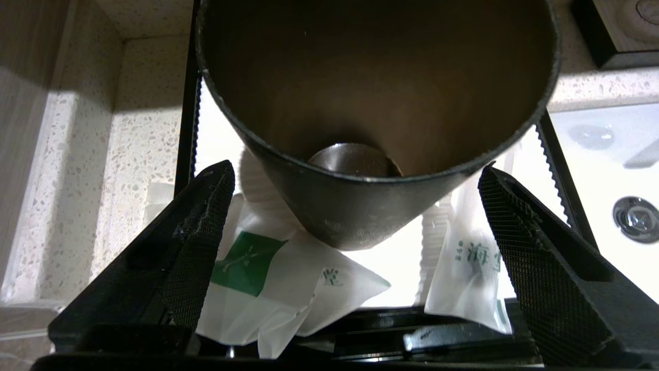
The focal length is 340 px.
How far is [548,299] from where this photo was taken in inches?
3.01

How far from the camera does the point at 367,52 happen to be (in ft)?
0.392

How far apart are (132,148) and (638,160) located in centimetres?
52.4

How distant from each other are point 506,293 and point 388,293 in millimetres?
58

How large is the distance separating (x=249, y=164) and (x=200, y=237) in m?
0.101

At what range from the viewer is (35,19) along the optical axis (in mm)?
222

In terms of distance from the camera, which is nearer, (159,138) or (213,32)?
(213,32)

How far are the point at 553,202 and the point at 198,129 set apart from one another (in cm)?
20.8

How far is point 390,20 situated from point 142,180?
0.218 metres

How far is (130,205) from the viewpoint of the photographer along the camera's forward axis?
241mm

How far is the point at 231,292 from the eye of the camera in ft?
0.429

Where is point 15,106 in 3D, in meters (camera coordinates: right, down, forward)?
(-0.189, -0.050, 0.198)

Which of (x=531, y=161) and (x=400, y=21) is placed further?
(x=531, y=161)

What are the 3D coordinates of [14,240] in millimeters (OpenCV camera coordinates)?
(-179, 29, 188)

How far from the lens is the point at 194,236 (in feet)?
0.267

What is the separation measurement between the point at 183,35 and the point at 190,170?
184 millimetres

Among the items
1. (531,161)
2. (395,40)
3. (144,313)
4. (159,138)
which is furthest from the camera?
(159,138)

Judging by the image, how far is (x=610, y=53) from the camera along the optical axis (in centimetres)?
28.3

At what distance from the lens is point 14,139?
195 millimetres

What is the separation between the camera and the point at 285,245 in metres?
0.139

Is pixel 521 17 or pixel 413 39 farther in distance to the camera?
pixel 413 39

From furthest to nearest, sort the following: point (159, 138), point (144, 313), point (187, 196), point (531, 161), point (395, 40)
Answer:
point (159, 138) > point (531, 161) > point (395, 40) > point (187, 196) > point (144, 313)

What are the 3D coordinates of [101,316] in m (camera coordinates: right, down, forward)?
(-0.042, 0.023, 0.060)
